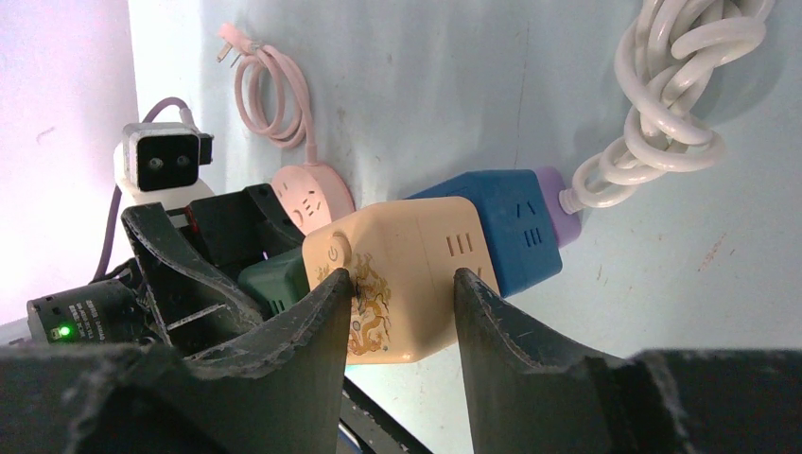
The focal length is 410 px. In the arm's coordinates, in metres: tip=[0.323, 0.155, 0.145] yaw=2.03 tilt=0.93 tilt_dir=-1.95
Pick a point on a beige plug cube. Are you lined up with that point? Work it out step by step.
Beige plug cube: at (402, 243)
Spot straight below the gripper: (402, 276)
Offset right in the image ≈ 0.004 m
Offset up in the image ≈ 0.014 m
Image right, in the arm's axes = (cos(yaw), sin(yaw)) = (cos(2.03), sin(2.03)) = (-0.443, 0.896)
Image up, in the arm's axes = (-sin(yaw), cos(yaw)) = (-0.896, -0.443)
Move = offset right · image right + offset up · image up = 0.004 · (-0.443, 0.896) + 0.014 · (-0.896, -0.443) = (-0.014, -0.003) m
New position = tip + move = (0.323, 0.155) + (-0.014, -0.003) = (0.309, 0.152) m
Length of the move = √((-0.014)² + (-0.003)²) = 0.014 m
Lined up (within 0.02 m)? 0.014 < 0.02, so yes
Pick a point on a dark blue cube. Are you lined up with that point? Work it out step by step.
Dark blue cube: at (502, 191)
Spot straight below the gripper: (402, 276)
Offset right in the image ≈ 0.001 m
Offset up in the image ≈ 0.022 m
Image right, in the arm's axes = (cos(yaw), sin(yaw)) = (cos(2.03), sin(2.03)) = (-0.443, 0.896)
Image up, in the arm's axes = (-sin(yaw), cos(yaw)) = (-0.896, -0.443)
Move = offset right · image right + offset up · image up = 0.001 · (-0.443, 0.896) + 0.022 · (-0.896, -0.443) = (-0.020, -0.009) m
New position = tip + move = (0.323, 0.155) + (-0.020, -0.009) = (0.303, 0.146) m
Length of the move = √((-0.020)² + (-0.009)²) = 0.022 m
Lined up (within 0.02 m)? 0.022 ≥ 0.02, so no
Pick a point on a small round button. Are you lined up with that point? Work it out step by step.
Small round button: at (338, 253)
Spot straight below the gripper: (402, 276)
Offset right in the image ≈ -0.020 m
Offset up in the image ≈ 0.008 m
Image right, in the arm's axes = (cos(yaw), sin(yaw)) = (cos(2.03), sin(2.03)) = (-0.443, 0.896)
Image up, in the arm's axes = (-sin(yaw), cos(yaw)) = (-0.896, -0.443)
Move = offset right · image right + offset up · image up = -0.020 · (-0.443, 0.896) + 0.008 · (-0.896, -0.443) = (0.002, -0.021) m
New position = tip + move = (0.323, 0.155) + (0.002, -0.021) = (0.325, 0.134) m
Length of the move = √(0.002² + (-0.021)²) = 0.021 m
Lined up (within 0.02 m)? 0.021 ≥ 0.02, so no
